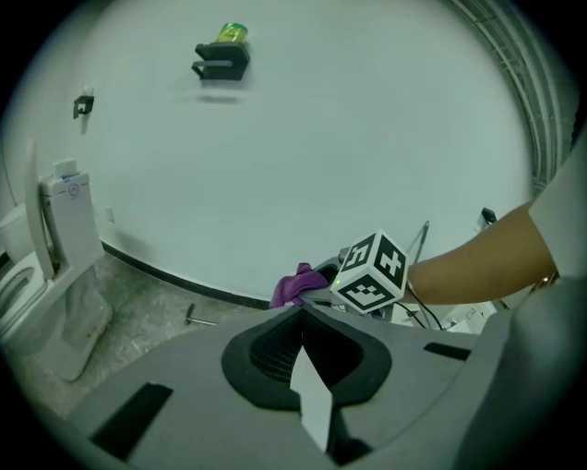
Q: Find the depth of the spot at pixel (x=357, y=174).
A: 18.2 in
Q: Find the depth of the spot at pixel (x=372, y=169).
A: 17.8 in
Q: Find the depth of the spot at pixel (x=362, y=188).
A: 19.1 in
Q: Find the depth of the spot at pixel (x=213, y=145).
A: 16.0 in
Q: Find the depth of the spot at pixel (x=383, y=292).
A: 5.3 in
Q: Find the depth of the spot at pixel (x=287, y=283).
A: 10.6 in
